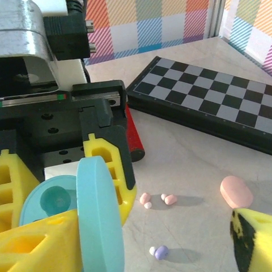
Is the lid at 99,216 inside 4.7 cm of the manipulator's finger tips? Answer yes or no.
yes
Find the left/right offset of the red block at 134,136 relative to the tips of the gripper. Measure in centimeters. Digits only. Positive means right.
-4.6
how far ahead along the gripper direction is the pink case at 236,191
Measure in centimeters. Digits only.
22.5
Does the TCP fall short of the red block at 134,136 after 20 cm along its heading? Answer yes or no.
yes
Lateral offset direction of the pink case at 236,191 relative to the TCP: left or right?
right
